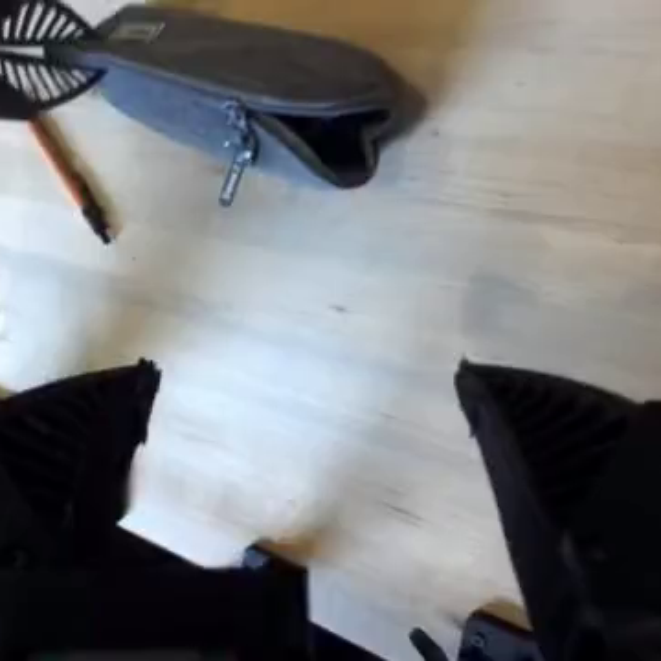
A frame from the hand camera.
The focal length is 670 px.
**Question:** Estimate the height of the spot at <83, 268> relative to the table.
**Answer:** It's 0.0 centimeters up.

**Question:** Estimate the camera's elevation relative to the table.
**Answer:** The camera is at 39.4 centimeters.

